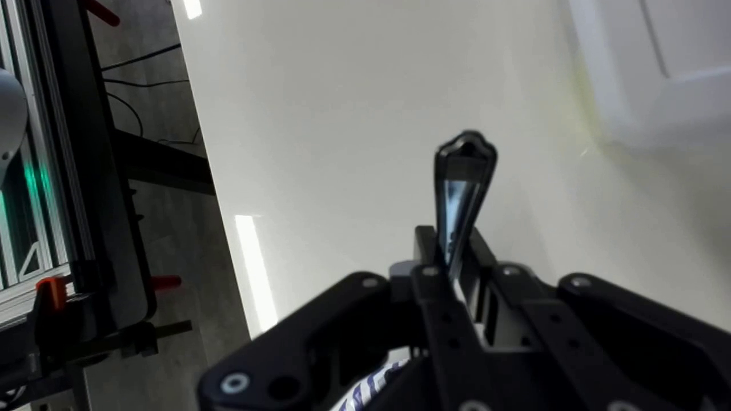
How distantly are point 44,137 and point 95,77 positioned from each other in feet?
0.324

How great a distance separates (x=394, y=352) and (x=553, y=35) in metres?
0.259

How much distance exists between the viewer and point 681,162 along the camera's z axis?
0.277 meters

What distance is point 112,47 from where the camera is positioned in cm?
143.9

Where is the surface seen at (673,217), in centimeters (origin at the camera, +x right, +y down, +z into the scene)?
(20.1, 0.7, 27.6)

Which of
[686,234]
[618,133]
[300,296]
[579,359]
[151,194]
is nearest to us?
[579,359]

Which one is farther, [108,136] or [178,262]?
[178,262]

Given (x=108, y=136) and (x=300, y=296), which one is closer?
(x=300, y=296)

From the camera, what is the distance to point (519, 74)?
309mm

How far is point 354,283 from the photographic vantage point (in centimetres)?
11.9

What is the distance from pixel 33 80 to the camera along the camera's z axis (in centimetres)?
51.7

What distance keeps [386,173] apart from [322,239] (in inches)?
2.88

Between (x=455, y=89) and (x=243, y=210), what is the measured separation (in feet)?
0.655

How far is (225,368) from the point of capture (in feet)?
0.289

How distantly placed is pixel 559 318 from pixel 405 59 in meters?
0.275

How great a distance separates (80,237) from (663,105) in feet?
1.859

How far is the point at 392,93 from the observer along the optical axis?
1.090ft

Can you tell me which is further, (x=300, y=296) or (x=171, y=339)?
(x=171, y=339)

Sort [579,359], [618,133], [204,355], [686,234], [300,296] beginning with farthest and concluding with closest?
[204,355], [300,296], [686,234], [618,133], [579,359]

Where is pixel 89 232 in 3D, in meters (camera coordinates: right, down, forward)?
(-0.332, 0.029, 0.502)

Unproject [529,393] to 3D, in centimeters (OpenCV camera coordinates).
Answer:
(3.2, 3.7, 8.4)

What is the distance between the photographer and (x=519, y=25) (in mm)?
312

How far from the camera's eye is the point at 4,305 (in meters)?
0.489
